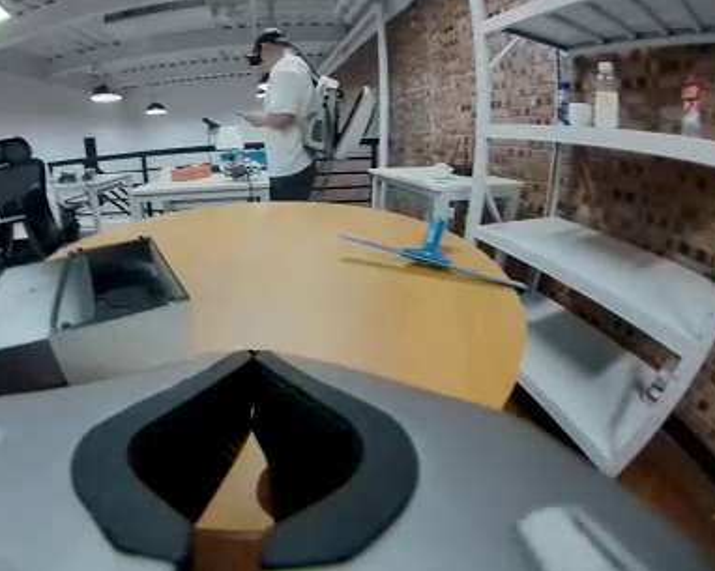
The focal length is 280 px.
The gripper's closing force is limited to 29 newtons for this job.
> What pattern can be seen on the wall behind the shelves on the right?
It has a brick pattern with a mix of lighter and darker bricks.
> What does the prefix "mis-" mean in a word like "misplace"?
The prefix "mis-" means wrongly or badly.
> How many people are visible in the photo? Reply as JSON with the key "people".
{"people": 1}
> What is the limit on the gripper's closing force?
The closing force is limited to 29 newtons.
> What's the depth to the person at (x=283, y=128)?
1120 mm
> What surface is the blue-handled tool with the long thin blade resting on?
A rounded, light wood-coloured tabletop
> Measure the straight-line distance from the spot at (x=276, y=307) to the person at (x=283, y=128).
1065 mm
